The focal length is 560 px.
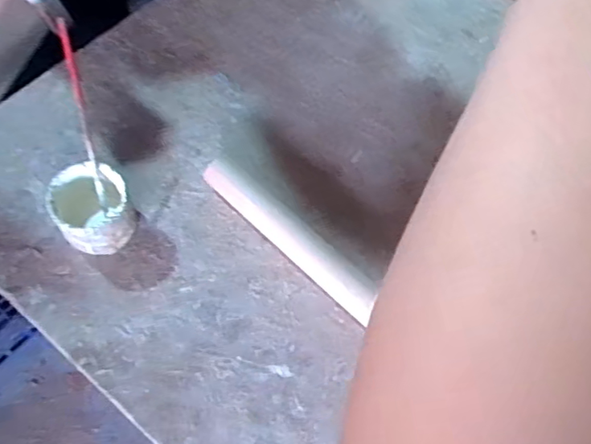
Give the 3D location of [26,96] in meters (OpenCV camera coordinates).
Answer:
(-0.415, -0.194, 0.860)

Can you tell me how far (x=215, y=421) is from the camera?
628 millimetres

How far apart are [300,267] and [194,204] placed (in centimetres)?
17.0

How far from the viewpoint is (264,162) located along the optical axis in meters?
0.753

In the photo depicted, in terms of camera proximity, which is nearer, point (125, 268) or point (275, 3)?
point (125, 268)

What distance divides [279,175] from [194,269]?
16.6cm

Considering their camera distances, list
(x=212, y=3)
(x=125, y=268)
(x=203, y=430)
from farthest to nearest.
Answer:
(x=212, y=3) → (x=125, y=268) → (x=203, y=430)

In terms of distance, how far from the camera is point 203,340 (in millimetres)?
663

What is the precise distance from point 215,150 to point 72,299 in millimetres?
273

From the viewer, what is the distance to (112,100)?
81.5 centimetres

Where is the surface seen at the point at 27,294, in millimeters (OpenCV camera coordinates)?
(-331, 90, 690)

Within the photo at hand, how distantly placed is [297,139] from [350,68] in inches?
6.65

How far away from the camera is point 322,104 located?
0.817 m

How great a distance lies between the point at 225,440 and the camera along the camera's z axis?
618mm

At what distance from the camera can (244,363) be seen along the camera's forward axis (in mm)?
656

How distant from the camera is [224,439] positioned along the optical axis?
619mm

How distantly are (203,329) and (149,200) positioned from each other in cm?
18.8

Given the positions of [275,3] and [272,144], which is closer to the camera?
[272,144]

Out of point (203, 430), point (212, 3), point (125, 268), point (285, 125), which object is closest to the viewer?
point (203, 430)

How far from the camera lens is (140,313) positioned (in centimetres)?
67.6

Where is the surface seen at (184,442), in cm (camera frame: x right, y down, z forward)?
(-12.3, 24.4, 61.7)

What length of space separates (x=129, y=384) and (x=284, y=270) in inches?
8.90

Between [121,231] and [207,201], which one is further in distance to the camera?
[207,201]
